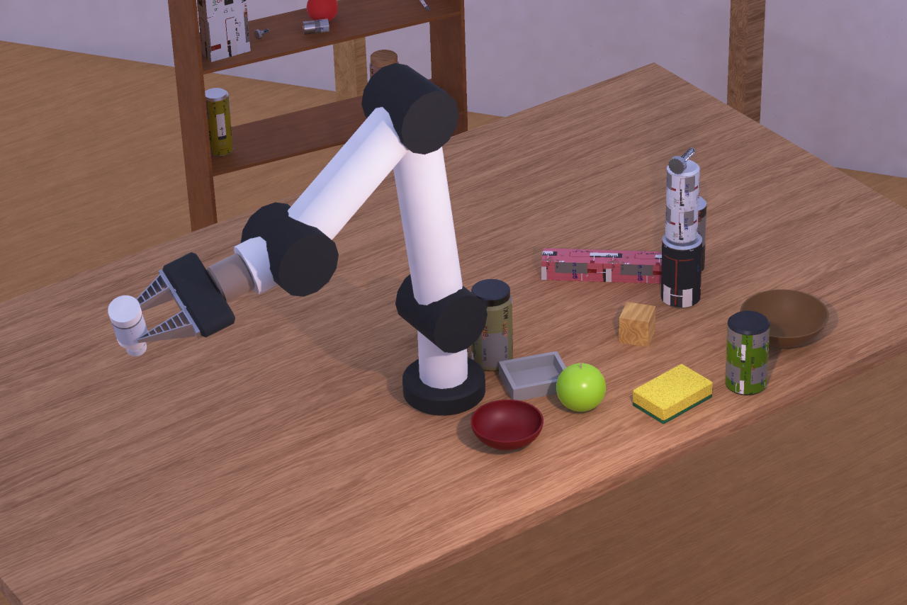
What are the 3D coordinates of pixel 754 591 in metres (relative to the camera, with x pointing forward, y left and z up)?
(4.818, -0.596, -0.572)

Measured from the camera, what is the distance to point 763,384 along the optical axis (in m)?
3.83

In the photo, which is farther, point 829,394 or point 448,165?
point 829,394

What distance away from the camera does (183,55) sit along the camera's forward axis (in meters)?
4.82

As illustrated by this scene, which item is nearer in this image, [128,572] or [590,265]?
[128,572]

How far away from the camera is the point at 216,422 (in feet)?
12.51

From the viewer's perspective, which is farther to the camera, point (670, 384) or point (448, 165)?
point (448, 165)

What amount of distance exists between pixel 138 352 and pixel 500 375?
675mm

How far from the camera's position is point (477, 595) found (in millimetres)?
4831

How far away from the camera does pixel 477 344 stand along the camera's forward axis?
152.92 inches

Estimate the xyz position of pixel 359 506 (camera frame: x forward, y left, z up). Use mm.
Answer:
(3623, 140, -305)

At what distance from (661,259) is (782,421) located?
1286mm

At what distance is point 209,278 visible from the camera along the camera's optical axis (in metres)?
3.47

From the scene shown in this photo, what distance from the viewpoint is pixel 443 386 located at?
12.498 feet

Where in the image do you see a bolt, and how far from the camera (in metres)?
(680,162), 3.895 metres

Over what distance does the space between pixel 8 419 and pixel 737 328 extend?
45.45 inches

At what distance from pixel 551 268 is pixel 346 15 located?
1037 millimetres

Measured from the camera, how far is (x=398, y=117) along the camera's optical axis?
3.50 m
